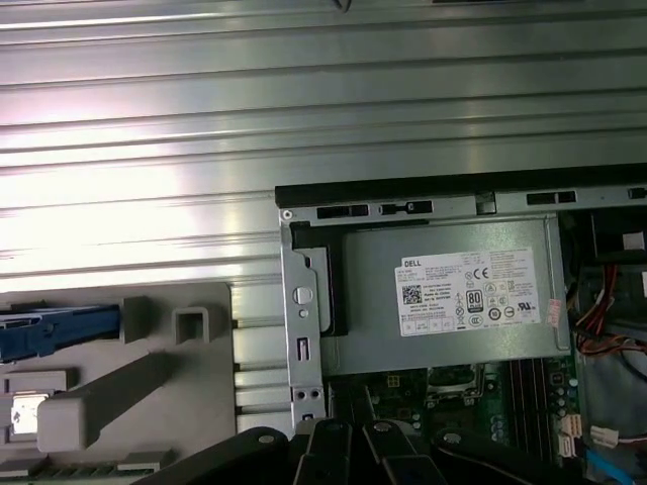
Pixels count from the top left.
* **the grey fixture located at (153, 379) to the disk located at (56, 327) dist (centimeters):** 11.3
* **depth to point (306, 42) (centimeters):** 38.5
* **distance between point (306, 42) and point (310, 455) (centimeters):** 38.4
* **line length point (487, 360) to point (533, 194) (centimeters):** 9.2
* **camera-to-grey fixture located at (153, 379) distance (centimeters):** 33.9
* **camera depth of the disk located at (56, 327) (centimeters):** 24.7
